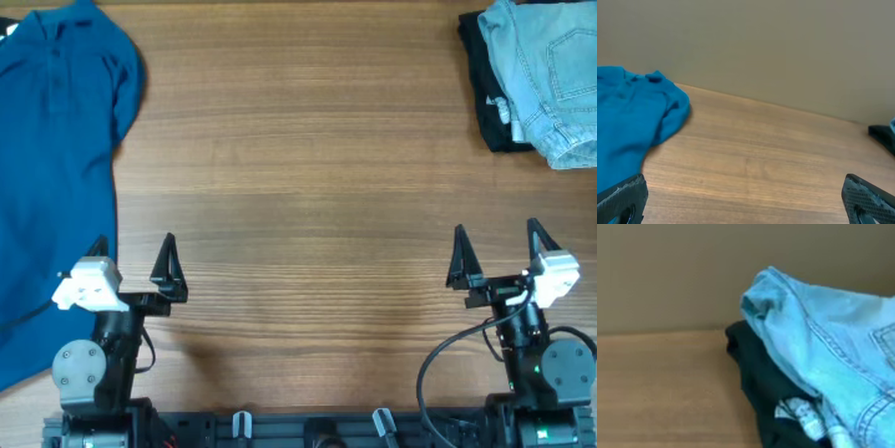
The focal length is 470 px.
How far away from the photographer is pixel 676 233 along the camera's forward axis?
1.880ft

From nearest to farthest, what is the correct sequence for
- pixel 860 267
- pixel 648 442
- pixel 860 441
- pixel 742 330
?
pixel 860 441, pixel 648 442, pixel 742 330, pixel 860 267

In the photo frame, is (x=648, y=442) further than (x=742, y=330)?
No

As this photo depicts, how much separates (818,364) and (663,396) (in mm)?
163

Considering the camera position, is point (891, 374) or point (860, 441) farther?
point (891, 374)

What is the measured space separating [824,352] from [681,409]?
0.145 metres

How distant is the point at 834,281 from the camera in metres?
0.632

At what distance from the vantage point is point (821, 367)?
1.411ft

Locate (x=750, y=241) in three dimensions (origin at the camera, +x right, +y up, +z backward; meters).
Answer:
(0.004, 0.115, -0.592)

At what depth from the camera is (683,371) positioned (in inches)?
21.24

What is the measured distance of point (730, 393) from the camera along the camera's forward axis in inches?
19.73

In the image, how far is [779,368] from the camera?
0.460m

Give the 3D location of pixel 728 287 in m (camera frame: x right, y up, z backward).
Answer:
(-0.024, 0.062, -0.618)

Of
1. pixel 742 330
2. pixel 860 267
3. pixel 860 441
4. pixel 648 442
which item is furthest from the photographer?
pixel 860 267

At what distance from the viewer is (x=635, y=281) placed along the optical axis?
0.597 m

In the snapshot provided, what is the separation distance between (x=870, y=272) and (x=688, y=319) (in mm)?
232

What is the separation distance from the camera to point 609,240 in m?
0.565

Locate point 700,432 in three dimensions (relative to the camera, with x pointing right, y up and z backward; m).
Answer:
(-0.043, -0.088, -0.443)

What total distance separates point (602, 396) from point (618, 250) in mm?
190

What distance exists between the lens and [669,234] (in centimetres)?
57.3

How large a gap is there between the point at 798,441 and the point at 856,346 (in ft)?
0.403

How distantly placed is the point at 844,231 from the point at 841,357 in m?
0.216

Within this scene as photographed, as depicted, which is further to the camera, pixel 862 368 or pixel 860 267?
pixel 860 267
